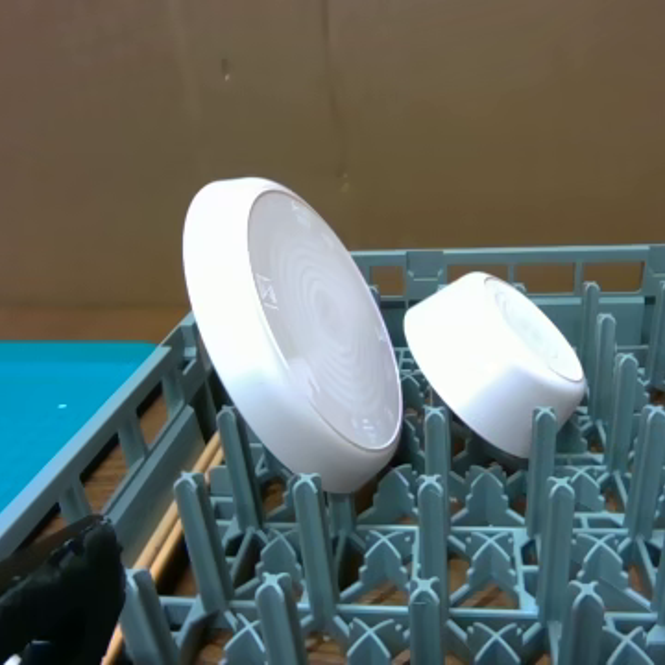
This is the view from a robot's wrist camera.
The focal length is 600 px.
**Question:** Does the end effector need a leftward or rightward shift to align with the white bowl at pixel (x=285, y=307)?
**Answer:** Left, as far as I can tell.

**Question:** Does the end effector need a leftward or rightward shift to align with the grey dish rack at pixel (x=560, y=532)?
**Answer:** Right, as far as I can tell.

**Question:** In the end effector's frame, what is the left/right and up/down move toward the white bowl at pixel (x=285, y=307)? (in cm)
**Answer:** The gripper should go 5.8 centimeters left and 3.8 centimeters down.

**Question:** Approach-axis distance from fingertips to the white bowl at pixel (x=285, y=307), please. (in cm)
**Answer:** 19.2 centimeters along the approach axis.

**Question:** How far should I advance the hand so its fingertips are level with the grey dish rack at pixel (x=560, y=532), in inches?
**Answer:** Roughly 4.7 inches ahead of the tips.

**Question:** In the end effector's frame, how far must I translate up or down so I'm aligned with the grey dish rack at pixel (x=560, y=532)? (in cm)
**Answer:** It's 10.8 centimeters down in the gripper's frame.

